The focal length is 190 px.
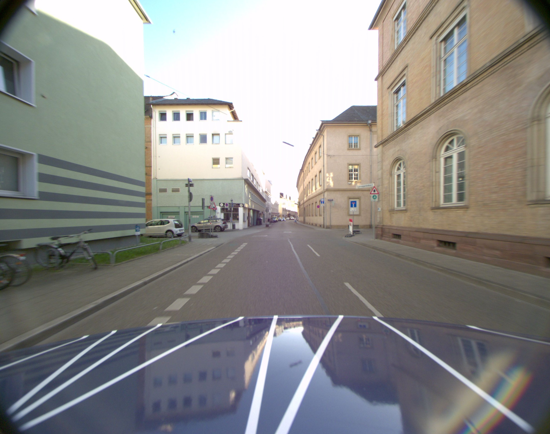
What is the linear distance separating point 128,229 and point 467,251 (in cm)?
1377

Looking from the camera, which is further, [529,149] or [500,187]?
[500,187]

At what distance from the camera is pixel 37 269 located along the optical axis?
17.4ft

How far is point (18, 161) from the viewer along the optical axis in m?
5.63

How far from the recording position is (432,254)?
24.9 ft

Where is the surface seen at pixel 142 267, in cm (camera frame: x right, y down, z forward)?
(-446, 160, 644)

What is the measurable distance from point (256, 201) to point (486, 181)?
1194 inches

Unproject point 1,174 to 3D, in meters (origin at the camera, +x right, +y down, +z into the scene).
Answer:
(-7.56, -1.24, 5.32)

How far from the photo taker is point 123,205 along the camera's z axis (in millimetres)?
9030

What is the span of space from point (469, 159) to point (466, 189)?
97 centimetres

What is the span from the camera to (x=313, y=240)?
1251cm

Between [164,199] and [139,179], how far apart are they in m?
15.5

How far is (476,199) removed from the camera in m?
6.10

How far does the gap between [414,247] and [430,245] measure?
87 cm

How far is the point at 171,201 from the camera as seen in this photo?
78.8 feet

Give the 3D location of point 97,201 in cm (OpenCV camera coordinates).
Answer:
(-715, -70, 775)

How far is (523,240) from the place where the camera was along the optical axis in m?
4.94

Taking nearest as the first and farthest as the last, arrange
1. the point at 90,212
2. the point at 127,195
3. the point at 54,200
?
the point at 54,200, the point at 90,212, the point at 127,195

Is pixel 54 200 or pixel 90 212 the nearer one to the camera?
pixel 54 200

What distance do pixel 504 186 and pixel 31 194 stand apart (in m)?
13.5

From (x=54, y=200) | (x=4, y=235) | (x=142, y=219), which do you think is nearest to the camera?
(x=4, y=235)

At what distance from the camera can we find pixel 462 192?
7.69 m

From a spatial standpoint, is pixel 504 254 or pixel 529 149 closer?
pixel 529 149
